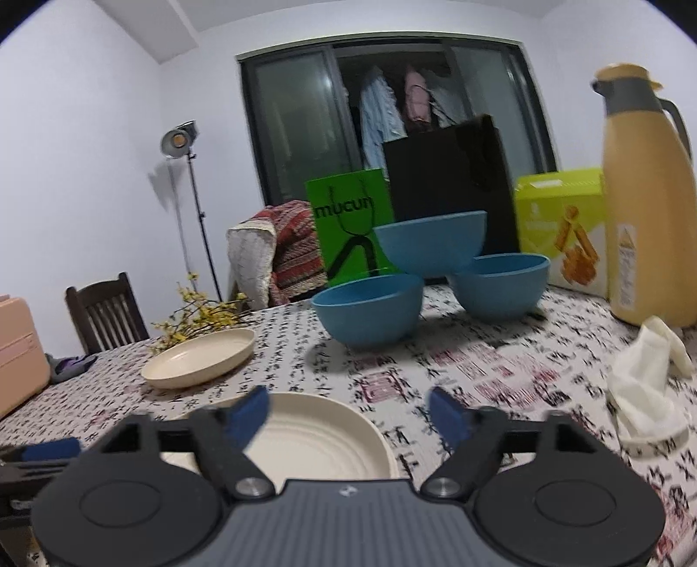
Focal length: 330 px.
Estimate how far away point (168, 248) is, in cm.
176.3
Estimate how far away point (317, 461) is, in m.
0.217
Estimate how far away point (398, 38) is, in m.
1.806
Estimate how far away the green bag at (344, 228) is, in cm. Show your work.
True span ≈ 17.0 cm
Edges: (317, 234), (393, 218)
Span in pixels = √((393 − 317)² + (234 − 218)²) = 78 px
Distance = focal length × true span / span in pixels = 330 × 17.0 / 78 = 71.9 cm
